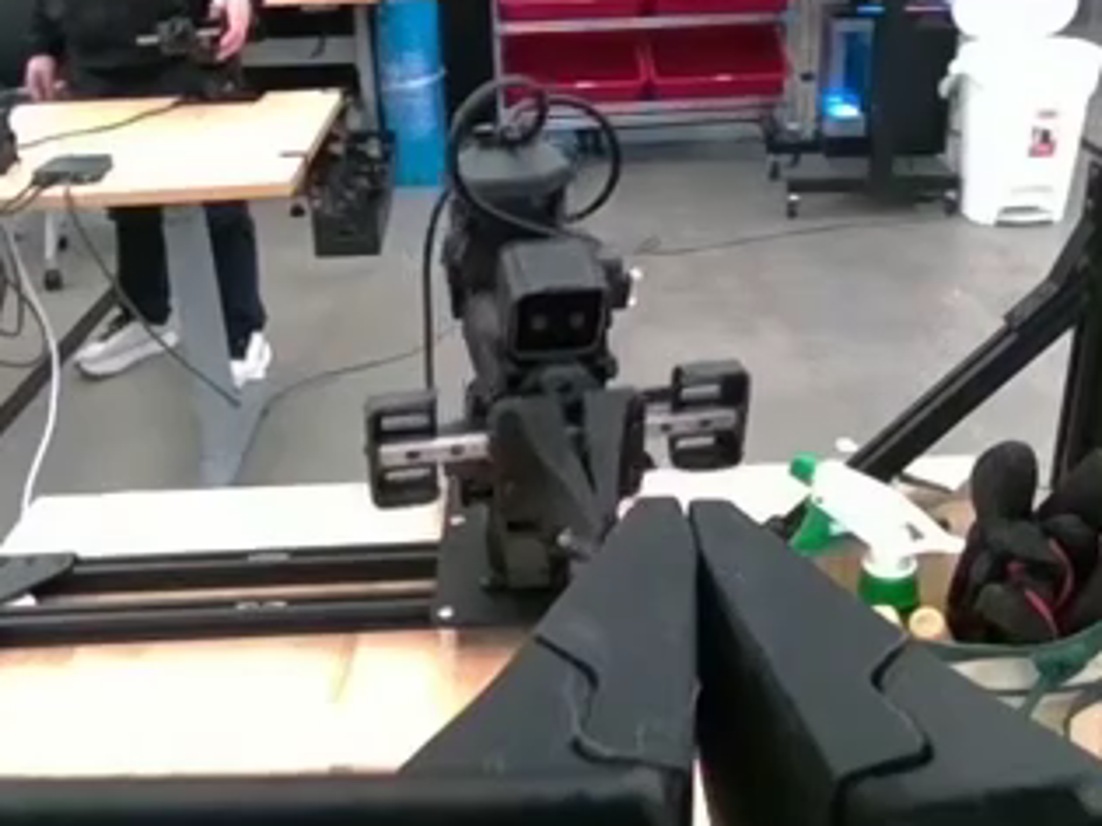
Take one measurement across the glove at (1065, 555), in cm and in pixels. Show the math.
True size: about 8.1 cm
Edges: (1050, 638), (1083, 462)
Size in the image = sqrt((1083 - 1050)^2 + (638 - 462)^2) = 179 px
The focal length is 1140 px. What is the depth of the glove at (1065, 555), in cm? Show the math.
Distance from the camera = focal length * true size / size in the image = 1140 * 8.1 / 179 = 51.6 cm
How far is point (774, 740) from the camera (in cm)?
7.1
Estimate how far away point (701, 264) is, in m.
3.63
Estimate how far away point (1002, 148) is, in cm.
372.8
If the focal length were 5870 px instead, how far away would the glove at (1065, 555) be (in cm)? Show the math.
Distance from the camera = focal length * true size / size in the image = 5870 * 8.1 / 179 = 265.6 cm
